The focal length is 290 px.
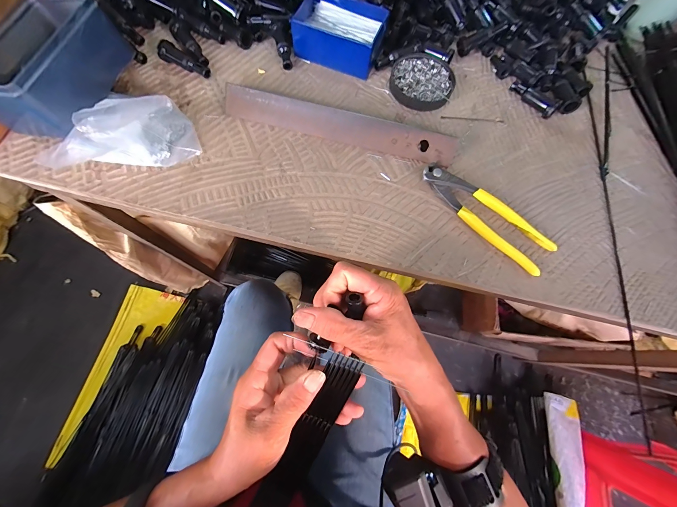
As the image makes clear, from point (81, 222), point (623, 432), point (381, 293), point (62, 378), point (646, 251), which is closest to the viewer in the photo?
point (381, 293)

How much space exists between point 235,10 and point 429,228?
0.386 metres

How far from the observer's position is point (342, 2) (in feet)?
1.255

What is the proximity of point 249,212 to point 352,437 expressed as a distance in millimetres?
337

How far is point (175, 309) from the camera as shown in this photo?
102.5 cm

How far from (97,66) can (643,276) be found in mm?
736

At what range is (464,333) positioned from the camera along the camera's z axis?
946mm

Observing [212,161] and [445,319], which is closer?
[212,161]

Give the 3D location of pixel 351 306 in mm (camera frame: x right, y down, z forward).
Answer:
(10, 41, 221)

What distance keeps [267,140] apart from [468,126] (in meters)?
0.262

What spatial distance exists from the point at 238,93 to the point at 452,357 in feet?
3.467

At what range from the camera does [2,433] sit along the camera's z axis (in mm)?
877

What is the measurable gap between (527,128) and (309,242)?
333 mm

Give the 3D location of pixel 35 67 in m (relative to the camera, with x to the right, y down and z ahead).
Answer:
(-0.298, -0.183, 0.281)

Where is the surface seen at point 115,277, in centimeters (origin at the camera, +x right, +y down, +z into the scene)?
(-81.7, 8.8, 104.6)

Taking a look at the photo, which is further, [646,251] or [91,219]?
[91,219]

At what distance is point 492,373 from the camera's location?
1036mm

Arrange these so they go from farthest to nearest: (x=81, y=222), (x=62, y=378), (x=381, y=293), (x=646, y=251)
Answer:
1. (x=62, y=378)
2. (x=81, y=222)
3. (x=646, y=251)
4. (x=381, y=293)

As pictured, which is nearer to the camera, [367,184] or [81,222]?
[367,184]

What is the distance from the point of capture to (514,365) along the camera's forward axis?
1.067m

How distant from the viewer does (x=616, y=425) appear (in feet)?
3.471

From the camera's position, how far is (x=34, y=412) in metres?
0.907

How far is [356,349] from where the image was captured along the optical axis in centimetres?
20.9
